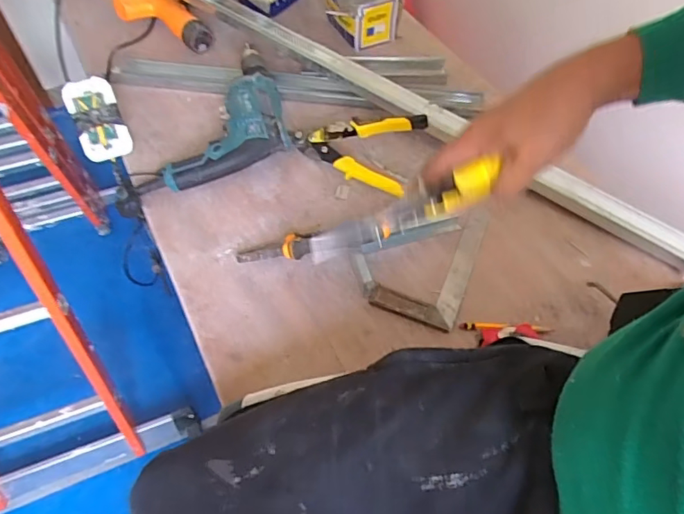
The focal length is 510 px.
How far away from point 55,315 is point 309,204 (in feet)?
1.728

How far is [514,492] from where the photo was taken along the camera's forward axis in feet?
1.208

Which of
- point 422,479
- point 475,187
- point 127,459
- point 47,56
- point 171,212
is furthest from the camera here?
point 47,56

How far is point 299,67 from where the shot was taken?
0.864 metres

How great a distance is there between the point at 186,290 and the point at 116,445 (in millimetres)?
739

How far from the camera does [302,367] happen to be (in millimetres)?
574

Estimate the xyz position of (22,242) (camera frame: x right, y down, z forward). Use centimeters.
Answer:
(-51.9, -2.4, 82.9)

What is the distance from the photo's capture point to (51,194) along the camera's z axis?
1359 millimetres

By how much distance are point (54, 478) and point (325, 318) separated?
34.97 inches

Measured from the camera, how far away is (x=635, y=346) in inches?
12.34

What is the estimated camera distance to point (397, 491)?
385mm

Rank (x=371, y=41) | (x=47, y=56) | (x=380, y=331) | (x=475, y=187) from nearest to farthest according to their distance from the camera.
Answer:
1. (x=475, y=187)
2. (x=380, y=331)
3. (x=371, y=41)
4. (x=47, y=56)

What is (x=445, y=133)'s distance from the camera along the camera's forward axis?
2.498ft

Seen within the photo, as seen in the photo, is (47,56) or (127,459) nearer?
(127,459)

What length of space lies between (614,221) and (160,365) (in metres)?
1.062

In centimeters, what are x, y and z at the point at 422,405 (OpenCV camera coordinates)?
(6.6, 12.1, 41.5)

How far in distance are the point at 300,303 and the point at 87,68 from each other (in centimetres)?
75.0

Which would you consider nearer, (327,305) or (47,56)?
(327,305)

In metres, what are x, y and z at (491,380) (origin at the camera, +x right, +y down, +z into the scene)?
(0.124, 0.102, 0.422)

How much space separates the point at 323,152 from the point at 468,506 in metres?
0.512

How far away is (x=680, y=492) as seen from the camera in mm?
235

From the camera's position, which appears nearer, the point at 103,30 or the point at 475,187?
the point at 475,187

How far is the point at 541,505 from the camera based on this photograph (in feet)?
1.170
